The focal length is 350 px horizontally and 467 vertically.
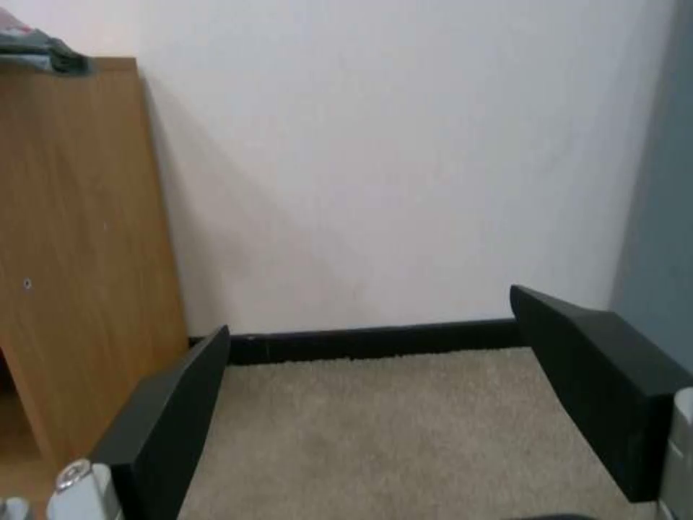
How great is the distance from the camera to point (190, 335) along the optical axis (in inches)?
26.66

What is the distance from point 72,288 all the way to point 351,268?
40.8 centimetres

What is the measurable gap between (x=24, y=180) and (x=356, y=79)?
42.1 cm

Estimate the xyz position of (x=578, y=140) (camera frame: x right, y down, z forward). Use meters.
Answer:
(0.391, -0.160, 0.577)

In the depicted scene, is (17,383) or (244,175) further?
(244,175)

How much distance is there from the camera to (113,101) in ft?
1.533

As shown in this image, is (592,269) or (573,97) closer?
(573,97)

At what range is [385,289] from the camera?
65.6 cm

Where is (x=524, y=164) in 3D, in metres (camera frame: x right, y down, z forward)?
(0.304, -0.131, 0.588)

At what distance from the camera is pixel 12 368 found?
32.5cm

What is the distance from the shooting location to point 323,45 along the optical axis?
0.530 m

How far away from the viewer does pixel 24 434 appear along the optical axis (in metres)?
0.486

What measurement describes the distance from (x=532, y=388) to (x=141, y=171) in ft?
2.337

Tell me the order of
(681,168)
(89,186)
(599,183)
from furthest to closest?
(599,183) > (681,168) > (89,186)

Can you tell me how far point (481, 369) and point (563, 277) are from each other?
20.2 cm

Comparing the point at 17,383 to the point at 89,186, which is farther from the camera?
the point at 89,186

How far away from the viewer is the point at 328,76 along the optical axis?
0.543 metres

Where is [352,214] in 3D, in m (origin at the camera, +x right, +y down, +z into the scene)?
(0.011, -0.069, 0.611)

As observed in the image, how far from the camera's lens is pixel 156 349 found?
0.560 m

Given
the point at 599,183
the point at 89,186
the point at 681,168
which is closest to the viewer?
the point at 89,186

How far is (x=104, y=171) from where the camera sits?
44.4cm

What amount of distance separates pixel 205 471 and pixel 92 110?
1.328 feet

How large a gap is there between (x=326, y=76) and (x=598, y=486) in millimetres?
601
